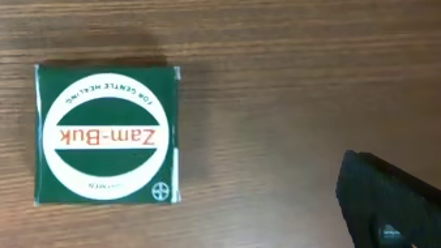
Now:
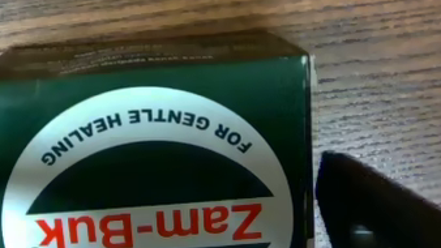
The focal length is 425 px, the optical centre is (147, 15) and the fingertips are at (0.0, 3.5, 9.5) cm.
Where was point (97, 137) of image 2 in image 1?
[90, 93]
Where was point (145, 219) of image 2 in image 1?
[106, 132]
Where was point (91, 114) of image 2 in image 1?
[88, 83]
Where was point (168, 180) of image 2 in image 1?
[117, 115]
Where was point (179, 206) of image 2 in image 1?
[121, 127]
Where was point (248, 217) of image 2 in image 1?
[149, 134]
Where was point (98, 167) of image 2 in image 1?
[88, 107]
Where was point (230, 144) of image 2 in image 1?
[144, 101]
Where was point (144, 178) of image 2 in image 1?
[107, 113]
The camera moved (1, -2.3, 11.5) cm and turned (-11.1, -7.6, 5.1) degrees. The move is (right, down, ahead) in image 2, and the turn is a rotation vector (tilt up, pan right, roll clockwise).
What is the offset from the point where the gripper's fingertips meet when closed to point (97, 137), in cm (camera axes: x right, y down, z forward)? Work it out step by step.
Same point in image 1: (90, 93)
Lens distortion: small
Corrected for the turn = (90, 93) rotated by (11.1, 7.6, -5.1) degrees = (151, 12)
Shift in y = 12 − 137 = -125 px
Pixels from centre = 12 − 15 = -3 px
Depth = (focal length × move down − pixels from centre × move ahead) ÷ shift = (425 × (-2.3) − (-3) × 11.5) ÷ (-125) = (-977.5 − (-34.5)) ÷ (-125) = -943 ÷ (-125) = 7.5 cm
Right of the camera = (x − centre x) × depth ÷ focal length = (97 − 147) × 7.5 ÷ 425 = -0.9 cm
Down from the camera = (y − centre y) × depth ÷ focal length = (137 − 15) × 7.5 ÷ 425 = 2.2 cm
From the fingertips = (right, down, depth) − fingertips = (-0.9, 2.2, 7.5) − (0.0, 3.5, 9.5) = (-0.9, -1.3, -2.0) cm
Between the fingers? no
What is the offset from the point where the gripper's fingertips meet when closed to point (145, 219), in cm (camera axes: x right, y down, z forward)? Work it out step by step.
Same point in image 1: (106, 132)
Lens distortion: small
Corrected for the turn = (106, 132) rotated by (11.1, 7.6, -5.1) degrees = (170, 47)
Shift in y = 47 − 219 = -172 px
Pixels from centre = 47 − 15 = 32 px
Depth = (focal length × move down − pixels from centre × move ahead) ÷ shift = (425 × (-2.3) − 32 × 11.5) ÷ (-172) = (-977.5 − 368) ÷ (-172) = -1345.5 ÷ (-172) = 7.8 cm
Right of the camera = (x − centre x) × depth ÷ focal length = (145 − 147) × 7.8 ÷ 425 = 0.0 cm
Down from the camera = (y − centre y) × depth ÷ focal length = (219 − 15) × 7.8 ÷ 425 = 3.7 cm
From the fingertips = (right, down, depth) − fingertips = (0.0, 3.7, 7.8) − (0.0, 3.5, 9.5) = (0.0, 0.2, -1.7) cm
Between the fingers? yes
